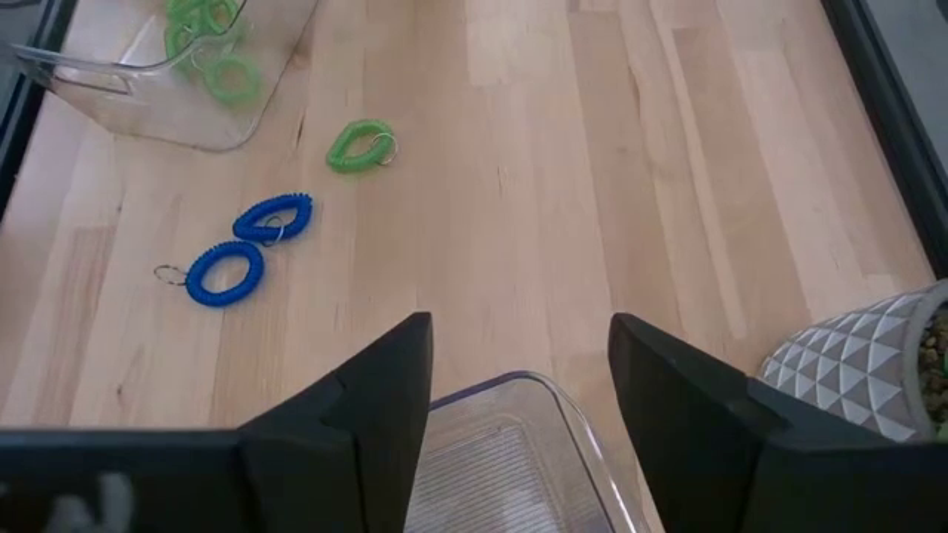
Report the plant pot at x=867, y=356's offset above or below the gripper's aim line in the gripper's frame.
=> down 0.066 m
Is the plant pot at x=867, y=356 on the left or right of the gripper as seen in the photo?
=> right
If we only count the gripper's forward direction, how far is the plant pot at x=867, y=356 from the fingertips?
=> approximately 0.106 m
